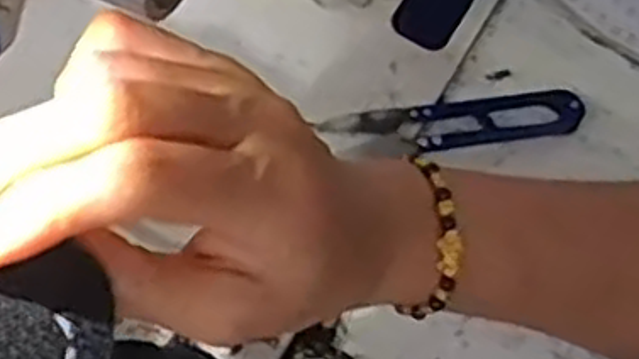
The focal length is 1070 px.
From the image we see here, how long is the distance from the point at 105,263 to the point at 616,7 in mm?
320

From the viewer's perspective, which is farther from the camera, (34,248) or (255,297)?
(255,297)

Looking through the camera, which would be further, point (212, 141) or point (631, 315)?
point (631, 315)

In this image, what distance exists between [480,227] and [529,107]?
148 millimetres

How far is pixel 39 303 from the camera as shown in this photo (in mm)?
244

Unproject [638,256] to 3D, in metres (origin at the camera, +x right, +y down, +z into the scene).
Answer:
(0.108, 0.026, 0.362)

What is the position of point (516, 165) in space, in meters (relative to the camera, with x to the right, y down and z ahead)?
(0.086, -0.006, 0.466)

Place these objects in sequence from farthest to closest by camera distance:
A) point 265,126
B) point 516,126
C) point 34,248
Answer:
point 516,126, point 265,126, point 34,248

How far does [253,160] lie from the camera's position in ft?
0.815

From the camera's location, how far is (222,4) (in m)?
0.481

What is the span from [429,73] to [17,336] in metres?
0.278

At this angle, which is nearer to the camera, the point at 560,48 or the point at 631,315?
the point at 631,315

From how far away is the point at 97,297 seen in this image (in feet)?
0.824

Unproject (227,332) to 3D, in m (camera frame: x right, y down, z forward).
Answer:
(-0.023, 0.039, 0.272)

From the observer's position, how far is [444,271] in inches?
12.82

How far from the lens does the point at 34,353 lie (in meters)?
0.244

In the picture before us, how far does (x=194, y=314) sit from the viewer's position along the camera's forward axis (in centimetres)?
26.7

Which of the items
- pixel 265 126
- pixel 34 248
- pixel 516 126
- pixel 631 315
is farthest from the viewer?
pixel 516 126

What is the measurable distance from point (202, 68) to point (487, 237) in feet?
0.369

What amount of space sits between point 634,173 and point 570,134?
0.032 m

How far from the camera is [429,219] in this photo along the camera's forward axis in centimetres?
32.5

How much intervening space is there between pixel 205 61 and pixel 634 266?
169 mm

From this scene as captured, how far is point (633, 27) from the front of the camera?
491 millimetres
